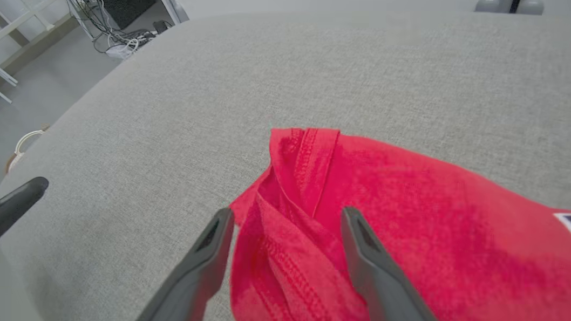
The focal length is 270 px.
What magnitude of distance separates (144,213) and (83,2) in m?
2.72

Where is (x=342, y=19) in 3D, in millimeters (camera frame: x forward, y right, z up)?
(371, 73, 182)

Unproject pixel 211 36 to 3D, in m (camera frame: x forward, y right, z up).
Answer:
(0.468, -0.124, 0.205)

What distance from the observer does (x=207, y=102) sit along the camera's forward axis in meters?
0.31

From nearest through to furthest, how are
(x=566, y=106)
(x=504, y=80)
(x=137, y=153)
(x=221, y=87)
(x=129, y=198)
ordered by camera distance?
1. (x=566, y=106)
2. (x=504, y=80)
3. (x=129, y=198)
4. (x=137, y=153)
5. (x=221, y=87)

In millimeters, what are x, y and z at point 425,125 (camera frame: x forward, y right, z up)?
(198, 101, 25)

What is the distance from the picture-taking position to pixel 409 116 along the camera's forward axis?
0.21 meters

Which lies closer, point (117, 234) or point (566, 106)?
point (566, 106)

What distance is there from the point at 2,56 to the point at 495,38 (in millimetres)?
3841

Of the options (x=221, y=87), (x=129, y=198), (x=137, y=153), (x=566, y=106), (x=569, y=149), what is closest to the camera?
(x=569, y=149)

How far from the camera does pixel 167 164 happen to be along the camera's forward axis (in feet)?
0.85

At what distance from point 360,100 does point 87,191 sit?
0.29 meters

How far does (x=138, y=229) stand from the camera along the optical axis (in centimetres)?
22.1

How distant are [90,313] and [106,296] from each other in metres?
0.02

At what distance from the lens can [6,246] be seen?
0.28m

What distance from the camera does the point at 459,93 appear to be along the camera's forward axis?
0.21 meters

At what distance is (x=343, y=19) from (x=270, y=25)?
0.374 ft

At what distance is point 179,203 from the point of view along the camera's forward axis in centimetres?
22.4

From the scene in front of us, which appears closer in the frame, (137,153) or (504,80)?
(504,80)

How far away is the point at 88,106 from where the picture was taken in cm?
44.2

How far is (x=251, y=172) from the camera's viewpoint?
219 millimetres

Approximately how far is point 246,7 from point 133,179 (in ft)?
2.70
